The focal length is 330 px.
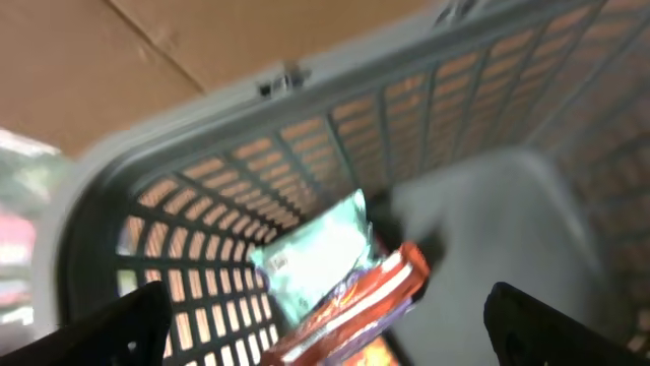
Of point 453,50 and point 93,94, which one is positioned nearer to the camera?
point 453,50

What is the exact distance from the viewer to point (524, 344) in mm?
77

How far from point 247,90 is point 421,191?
27.0 centimetres

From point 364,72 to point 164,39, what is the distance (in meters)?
0.271

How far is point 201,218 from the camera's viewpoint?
27.5 centimetres

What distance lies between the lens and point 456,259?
36.6cm

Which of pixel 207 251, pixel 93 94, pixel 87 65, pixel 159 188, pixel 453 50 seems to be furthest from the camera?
pixel 93 94

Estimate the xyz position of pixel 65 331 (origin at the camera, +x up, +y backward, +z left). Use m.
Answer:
(-0.029, -0.064, 0.052)

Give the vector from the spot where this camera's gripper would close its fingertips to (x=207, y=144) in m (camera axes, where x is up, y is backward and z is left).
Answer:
(0.057, -0.099, 0.070)

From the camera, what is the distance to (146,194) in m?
0.211

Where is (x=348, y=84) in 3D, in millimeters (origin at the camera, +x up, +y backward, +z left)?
(56, -186, -12)

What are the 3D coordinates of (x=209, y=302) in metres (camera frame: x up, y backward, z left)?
(-0.101, -0.280, 0.101)

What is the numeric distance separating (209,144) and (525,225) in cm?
33.9

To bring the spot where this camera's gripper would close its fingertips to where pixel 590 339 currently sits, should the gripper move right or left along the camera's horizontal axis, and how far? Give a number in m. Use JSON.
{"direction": "right", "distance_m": 0.050}

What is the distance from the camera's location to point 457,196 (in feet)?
1.244

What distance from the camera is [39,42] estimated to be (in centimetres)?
31.9

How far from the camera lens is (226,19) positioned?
1.123 ft

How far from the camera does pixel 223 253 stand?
314mm

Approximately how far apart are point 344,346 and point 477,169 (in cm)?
24.0

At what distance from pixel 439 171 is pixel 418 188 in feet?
0.100

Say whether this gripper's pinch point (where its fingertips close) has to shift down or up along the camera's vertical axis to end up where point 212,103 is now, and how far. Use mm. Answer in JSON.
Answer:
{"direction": "up", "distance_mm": 78}

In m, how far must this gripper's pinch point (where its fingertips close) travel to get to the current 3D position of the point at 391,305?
0.230

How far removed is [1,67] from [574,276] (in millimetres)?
625

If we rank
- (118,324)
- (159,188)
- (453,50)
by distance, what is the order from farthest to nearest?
(159,188) > (453,50) > (118,324)

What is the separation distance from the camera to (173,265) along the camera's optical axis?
24.8cm

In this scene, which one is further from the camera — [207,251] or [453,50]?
[207,251]

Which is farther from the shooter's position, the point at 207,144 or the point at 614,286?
the point at 614,286
